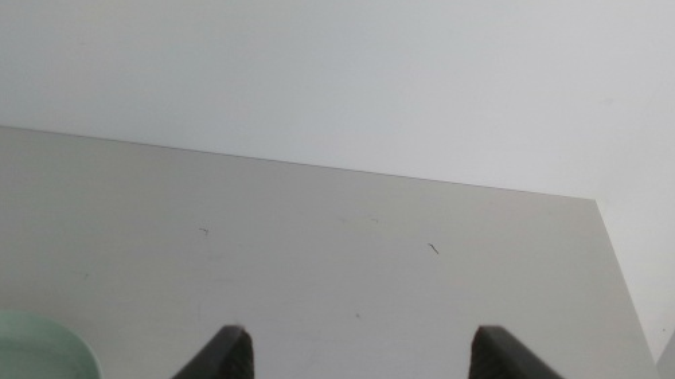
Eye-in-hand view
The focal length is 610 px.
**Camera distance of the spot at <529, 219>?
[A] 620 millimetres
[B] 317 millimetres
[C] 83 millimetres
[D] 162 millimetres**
[A] 620 millimetres

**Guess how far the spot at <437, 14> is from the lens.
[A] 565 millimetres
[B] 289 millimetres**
[A] 565 millimetres

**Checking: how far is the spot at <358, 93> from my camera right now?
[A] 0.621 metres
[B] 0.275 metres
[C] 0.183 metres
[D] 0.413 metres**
[A] 0.621 metres

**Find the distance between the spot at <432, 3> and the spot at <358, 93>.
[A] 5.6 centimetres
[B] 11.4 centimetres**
[B] 11.4 centimetres

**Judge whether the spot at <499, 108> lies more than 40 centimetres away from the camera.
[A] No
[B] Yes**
[B] Yes

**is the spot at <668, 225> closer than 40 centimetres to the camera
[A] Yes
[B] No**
[B] No

